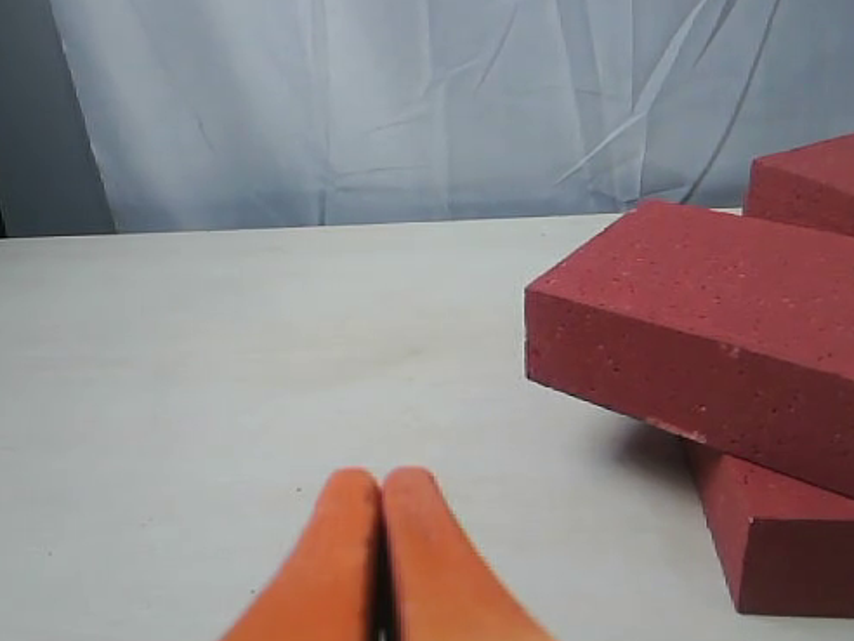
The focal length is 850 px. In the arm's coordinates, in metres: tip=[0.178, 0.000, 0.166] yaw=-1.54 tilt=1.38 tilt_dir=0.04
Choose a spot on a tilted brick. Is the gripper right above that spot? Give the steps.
Tilted brick: pixel (738, 339)
Where the gripper would land: below the picture
Offset right in the picture: about 0.129 m
Offset up in the picture: about 0.174 m
Picture right, in the arm's axes = (cos(yaw), sin(yaw)) = (cos(-1.54), sin(-1.54)) = (0.031, -1.000)
Picture up, in the arm's axes = (-sin(yaw), cos(yaw)) = (1.000, 0.031)
Move = offset right * picture right + offset up * picture up = 0.129 * (0.031, -1.000) + 0.174 * (1.000, 0.031) = (0.178, -0.124) m
New position = tip + move = (0.178, 0.000) + (0.178, -0.124) = (0.356, -0.124) m
Length of the move = sqrt(0.178^2 + (-0.124)^2) = 0.217 m
Lined up (within 0.02 m)? 0.217 >= 0.02, so no
